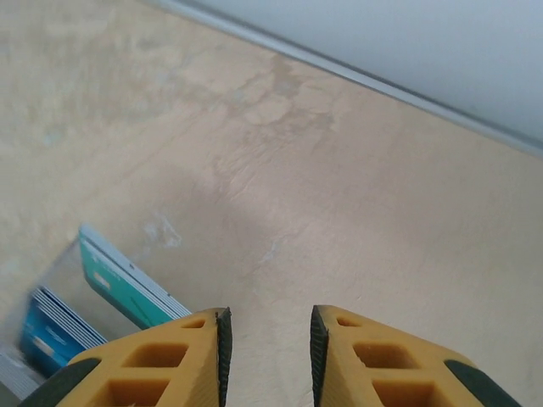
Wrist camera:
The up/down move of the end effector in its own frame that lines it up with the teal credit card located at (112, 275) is 3.4 cm down.
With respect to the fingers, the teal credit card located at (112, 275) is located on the left.
